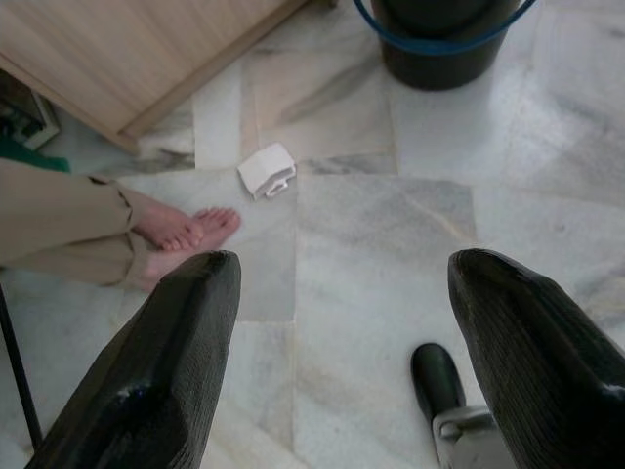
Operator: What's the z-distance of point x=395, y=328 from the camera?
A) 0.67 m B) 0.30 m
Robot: A)
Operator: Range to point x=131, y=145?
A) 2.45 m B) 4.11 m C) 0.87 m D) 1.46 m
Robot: C)
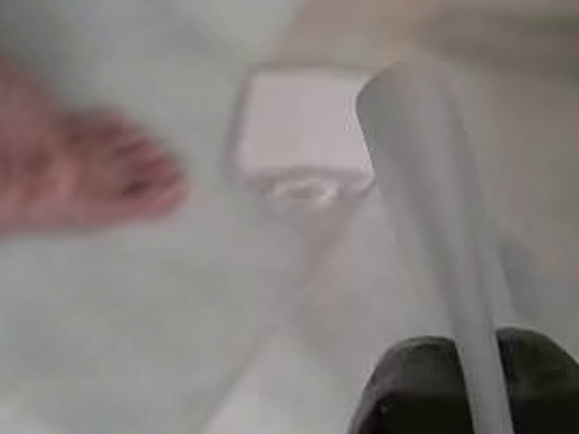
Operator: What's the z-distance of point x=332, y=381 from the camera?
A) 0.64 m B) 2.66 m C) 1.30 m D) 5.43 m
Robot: A)
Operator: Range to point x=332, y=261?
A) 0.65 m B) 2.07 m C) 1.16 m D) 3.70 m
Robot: A)
